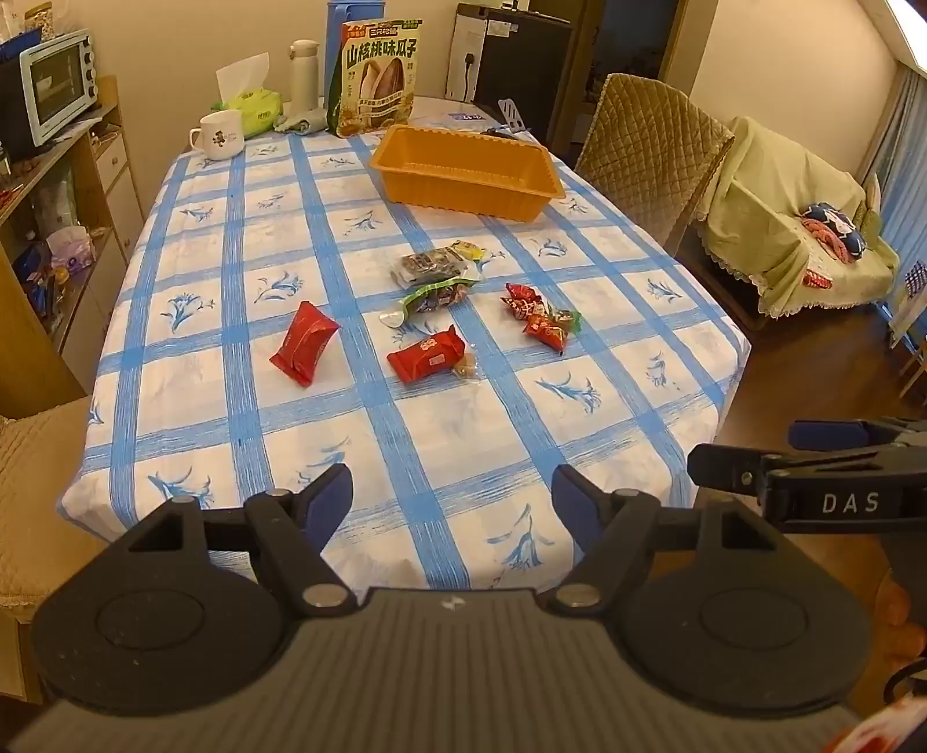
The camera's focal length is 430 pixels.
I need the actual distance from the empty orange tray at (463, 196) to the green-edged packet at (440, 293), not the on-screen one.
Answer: 21.4 centimeters
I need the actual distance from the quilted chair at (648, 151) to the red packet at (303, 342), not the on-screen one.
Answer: 107.3 centimeters
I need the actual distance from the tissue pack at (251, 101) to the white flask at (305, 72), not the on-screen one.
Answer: 16.7 centimeters
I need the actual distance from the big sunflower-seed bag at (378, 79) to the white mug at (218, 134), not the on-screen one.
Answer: 32.6 centimeters
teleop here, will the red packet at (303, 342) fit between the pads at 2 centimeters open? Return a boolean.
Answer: False
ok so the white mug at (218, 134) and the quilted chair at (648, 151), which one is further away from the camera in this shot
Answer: The quilted chair
